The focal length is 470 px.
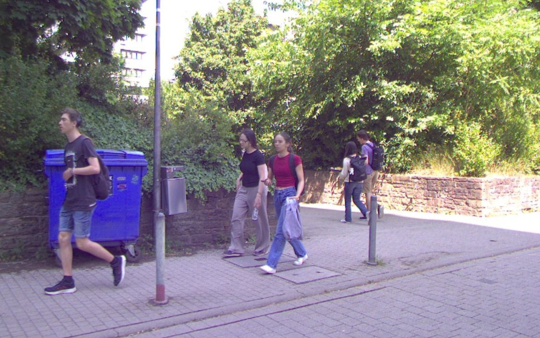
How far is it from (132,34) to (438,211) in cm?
788

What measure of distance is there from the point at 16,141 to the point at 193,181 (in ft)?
8.27

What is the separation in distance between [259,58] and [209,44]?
5308 millimetres

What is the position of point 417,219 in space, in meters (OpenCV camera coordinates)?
(2.93, 0.97, 10.04)

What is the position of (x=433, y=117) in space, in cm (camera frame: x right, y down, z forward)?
(393, -122, 1205)

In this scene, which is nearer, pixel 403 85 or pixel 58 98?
pixel 58 98

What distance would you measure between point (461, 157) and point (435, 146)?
1.08 meters

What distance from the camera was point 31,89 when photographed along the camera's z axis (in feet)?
19.5

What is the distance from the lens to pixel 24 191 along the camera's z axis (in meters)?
5.76

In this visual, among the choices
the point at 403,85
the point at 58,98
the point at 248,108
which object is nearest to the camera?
the point at 58,98

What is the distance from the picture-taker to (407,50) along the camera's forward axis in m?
13.7

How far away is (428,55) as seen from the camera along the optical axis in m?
13.3

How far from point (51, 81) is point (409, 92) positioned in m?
9.15

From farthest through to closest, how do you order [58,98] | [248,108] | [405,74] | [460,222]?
1. [248,108]
2. [405,74]
3. [460,222]
4. [58,98]

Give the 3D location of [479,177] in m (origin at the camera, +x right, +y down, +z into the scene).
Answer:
(4.53, 0.15, 11.02)

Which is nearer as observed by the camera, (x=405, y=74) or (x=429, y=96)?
(x=429, y=96)

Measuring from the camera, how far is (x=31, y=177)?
606cm

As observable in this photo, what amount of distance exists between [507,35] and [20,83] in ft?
34.0

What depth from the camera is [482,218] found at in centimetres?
1042

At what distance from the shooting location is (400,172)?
1238 centimetres

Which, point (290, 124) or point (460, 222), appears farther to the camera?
point (290, 124)

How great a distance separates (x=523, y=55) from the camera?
1094 cm

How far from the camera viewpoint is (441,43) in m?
12.7
